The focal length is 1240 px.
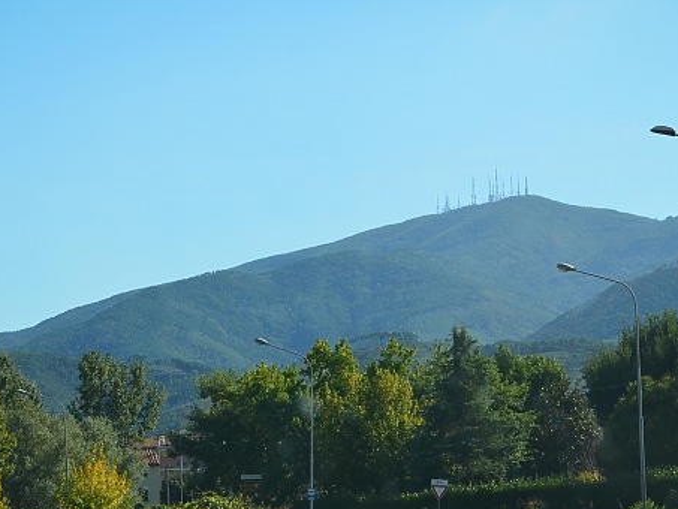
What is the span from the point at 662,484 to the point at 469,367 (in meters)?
18.6

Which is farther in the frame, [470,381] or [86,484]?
[470,381]

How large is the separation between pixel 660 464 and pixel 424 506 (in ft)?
47.6

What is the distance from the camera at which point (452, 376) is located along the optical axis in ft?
255

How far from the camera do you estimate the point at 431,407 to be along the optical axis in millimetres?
77647

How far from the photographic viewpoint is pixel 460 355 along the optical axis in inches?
3105

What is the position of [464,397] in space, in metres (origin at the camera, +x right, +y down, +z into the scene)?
(7.80, 8.87, 76.85)

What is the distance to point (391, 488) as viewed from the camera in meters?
78.0

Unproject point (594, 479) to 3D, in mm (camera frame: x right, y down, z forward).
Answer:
(13666, 12037, 66202)

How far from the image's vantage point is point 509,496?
68667mm

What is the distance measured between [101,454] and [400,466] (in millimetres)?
37771

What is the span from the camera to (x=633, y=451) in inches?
2988

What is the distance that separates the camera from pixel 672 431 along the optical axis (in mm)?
73554

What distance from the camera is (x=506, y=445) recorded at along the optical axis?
251 feet

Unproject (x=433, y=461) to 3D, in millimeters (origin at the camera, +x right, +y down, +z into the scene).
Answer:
(5782, 12716, 75786)

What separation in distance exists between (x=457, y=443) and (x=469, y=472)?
1886 millimetres

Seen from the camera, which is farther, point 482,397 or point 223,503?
point 482,397

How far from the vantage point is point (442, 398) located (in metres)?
77.4

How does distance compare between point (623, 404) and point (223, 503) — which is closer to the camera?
point (223, 503)

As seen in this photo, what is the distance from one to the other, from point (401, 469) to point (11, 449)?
24.6 m

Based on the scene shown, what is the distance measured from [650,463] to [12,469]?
39868mm
